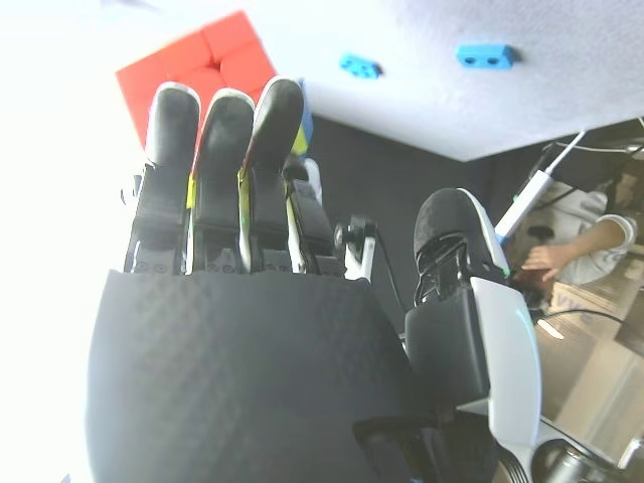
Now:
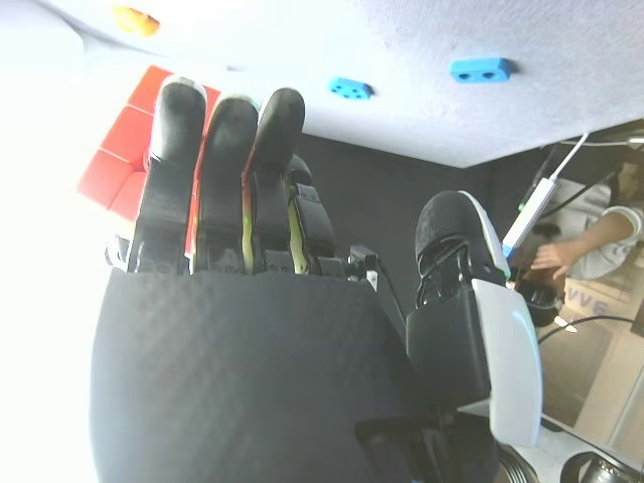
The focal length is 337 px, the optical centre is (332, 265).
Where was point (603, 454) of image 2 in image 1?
[573, 442]
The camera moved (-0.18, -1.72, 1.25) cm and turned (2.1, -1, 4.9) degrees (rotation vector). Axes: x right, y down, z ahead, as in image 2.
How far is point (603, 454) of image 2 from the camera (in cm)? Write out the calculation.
Match in image 1: (573, 442)
Lens distortion: too large to triangulate
Depth by eye ≈ 43.7 cm
